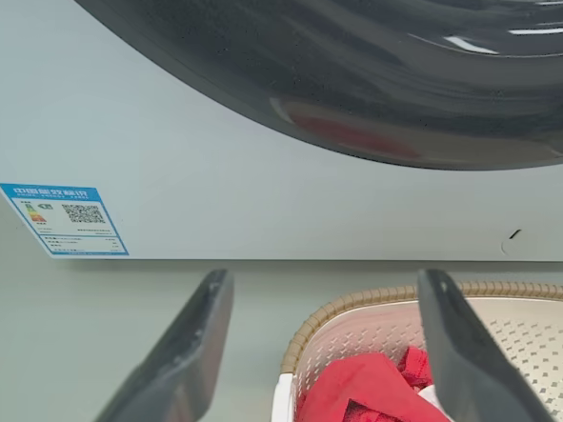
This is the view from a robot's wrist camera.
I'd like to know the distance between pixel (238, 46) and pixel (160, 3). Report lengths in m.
0.034

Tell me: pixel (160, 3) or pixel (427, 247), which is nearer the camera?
pixel (160, 3)

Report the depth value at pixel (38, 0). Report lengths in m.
0.223

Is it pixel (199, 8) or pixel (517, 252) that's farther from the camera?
pixel (517, 252)

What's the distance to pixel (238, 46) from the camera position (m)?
0.211

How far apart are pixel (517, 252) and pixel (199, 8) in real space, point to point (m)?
0.351

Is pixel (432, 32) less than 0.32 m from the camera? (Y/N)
Y

